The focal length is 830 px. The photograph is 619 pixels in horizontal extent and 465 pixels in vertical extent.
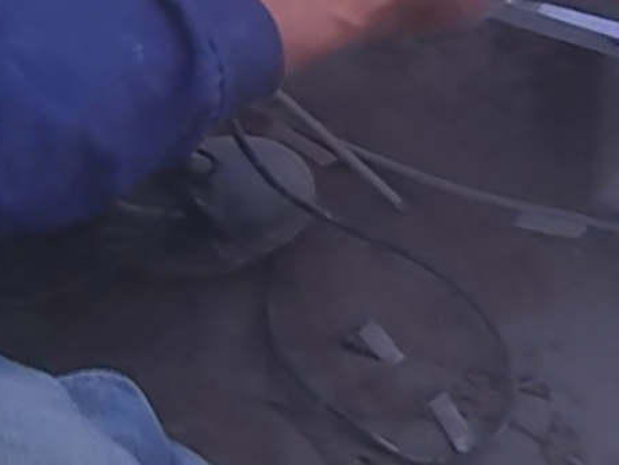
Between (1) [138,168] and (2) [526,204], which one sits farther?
(2) [526,204]

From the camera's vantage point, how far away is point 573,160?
74.3 centimetres

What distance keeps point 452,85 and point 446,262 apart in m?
0.21

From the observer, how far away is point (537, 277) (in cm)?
68.5

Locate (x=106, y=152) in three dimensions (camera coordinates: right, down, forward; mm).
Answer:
(-80, -32, 327)

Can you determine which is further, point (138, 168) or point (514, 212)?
point (514, 212)

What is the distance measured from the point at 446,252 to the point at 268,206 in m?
0.15

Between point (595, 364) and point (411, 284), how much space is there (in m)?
0.16

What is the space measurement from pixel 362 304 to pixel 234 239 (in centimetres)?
11.5

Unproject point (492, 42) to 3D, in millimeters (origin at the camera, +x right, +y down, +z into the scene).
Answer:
(184, -191, 823)

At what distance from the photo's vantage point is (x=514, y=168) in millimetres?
745

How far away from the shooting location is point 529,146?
2.485 ft

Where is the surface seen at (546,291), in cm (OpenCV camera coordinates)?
(19.5, 4.8, 67.9)

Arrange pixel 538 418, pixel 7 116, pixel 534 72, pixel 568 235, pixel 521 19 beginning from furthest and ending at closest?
pixel 534 72 > pixel 568 235 > pixel 538 418 > pixel 521 19 > pixel 7 116

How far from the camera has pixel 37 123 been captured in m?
0.30

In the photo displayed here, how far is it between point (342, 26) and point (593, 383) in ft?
1.32

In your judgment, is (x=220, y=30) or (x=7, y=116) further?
(x=220, y=30)

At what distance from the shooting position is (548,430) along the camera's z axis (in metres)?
0.65

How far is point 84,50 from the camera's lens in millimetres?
320

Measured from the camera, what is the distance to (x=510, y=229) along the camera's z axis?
2.340 ft

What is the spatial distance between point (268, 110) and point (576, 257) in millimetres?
298

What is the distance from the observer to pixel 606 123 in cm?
75.1

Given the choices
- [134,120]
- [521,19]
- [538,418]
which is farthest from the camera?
[538,418]
